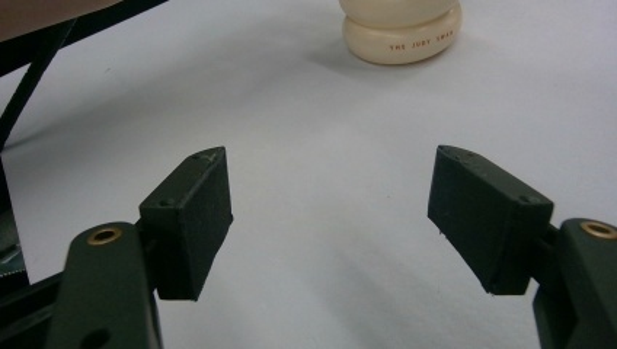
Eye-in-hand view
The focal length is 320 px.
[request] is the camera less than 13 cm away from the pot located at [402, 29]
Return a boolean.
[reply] false
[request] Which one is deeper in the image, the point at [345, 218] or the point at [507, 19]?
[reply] the point at [507, 19]
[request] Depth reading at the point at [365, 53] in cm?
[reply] 27.1 cm
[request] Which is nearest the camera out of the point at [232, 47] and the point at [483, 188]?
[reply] the point at [483, 188]
